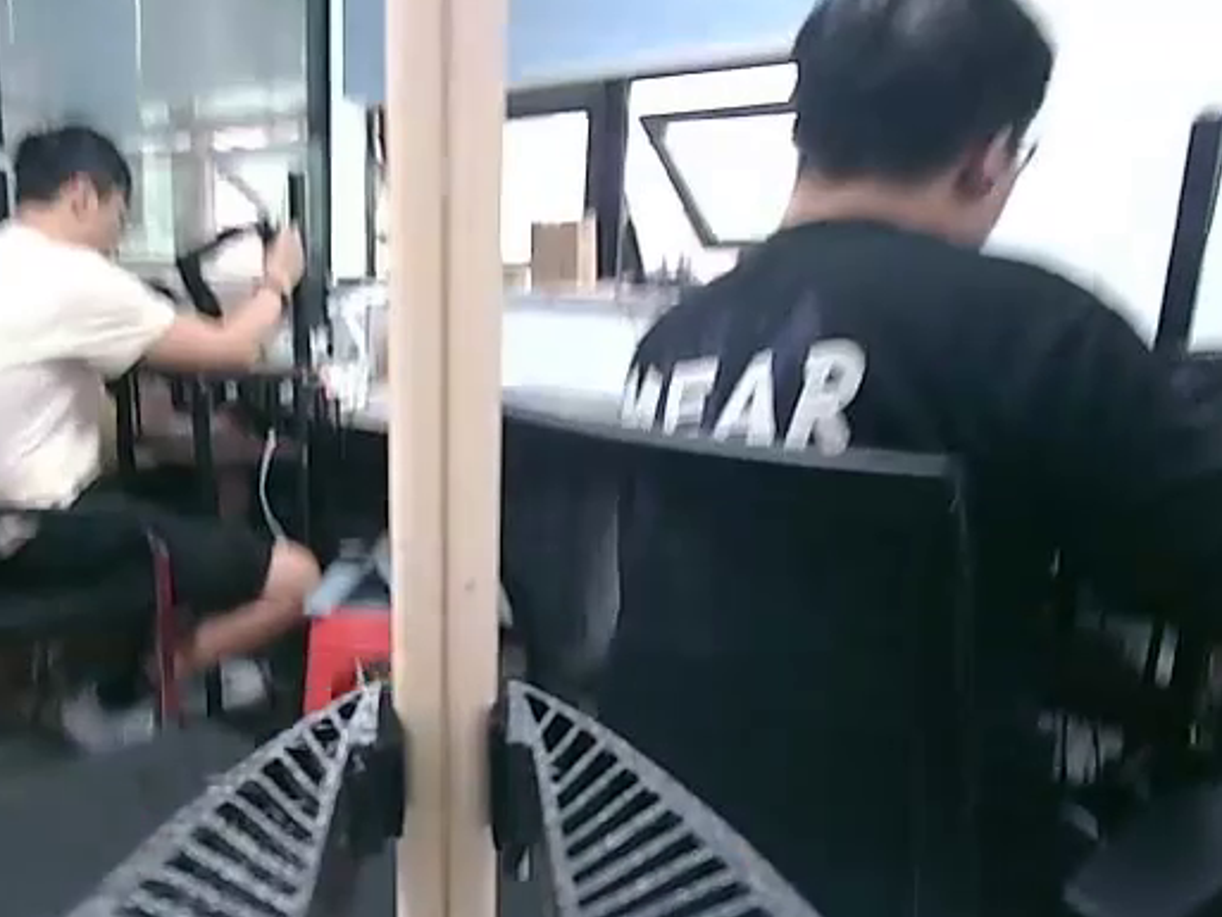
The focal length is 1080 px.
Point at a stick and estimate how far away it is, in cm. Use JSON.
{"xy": [449, 325], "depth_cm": 12.1}
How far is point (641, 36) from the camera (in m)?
2.21
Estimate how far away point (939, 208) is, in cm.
69.8
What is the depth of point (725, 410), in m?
0.70
